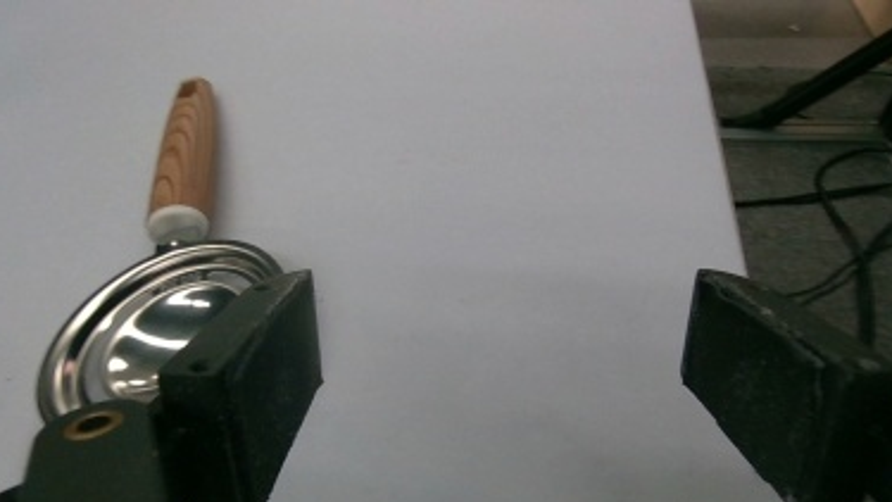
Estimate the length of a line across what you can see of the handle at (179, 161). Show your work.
Physical size ≈ 1.9 cm
Endpoints: (159, 158), (211, 166)
Size in pixels = √((211 − 159)² + (166 − 158)²) = 53 px
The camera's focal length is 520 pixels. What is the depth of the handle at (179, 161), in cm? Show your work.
Distance = focal length × physical size ÷ size in pixels = 520 × 1.9 ÷ 53 = 18.6 cm
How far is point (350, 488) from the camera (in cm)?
12.9
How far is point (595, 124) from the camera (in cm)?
21.1
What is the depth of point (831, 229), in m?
1.078
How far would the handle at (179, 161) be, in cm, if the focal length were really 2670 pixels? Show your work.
Distance = focal length × physical size ÷ size in pixels = 2670 × 1.9 ÷ 53 = 95.7 cm
